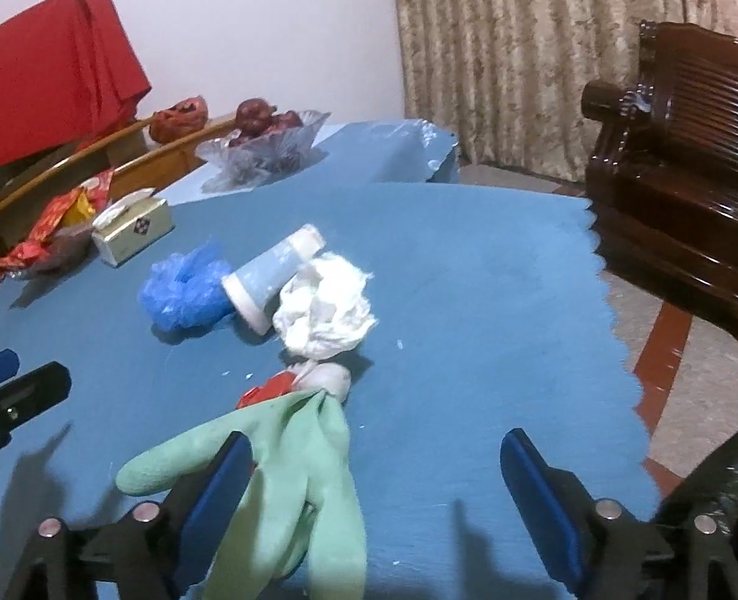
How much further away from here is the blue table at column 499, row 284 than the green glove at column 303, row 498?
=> Approximately 153 millimetres
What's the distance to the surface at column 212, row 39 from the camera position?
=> Approximately 1358 millimetres
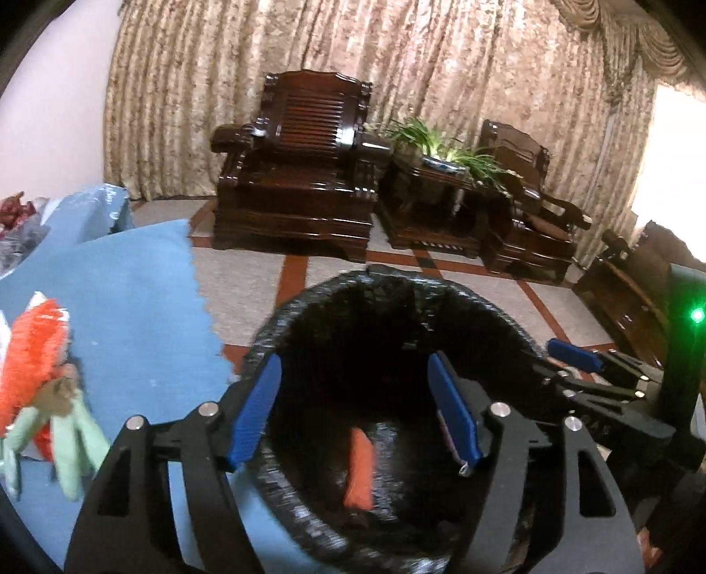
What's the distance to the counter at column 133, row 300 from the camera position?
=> Approximately 256 millimetres
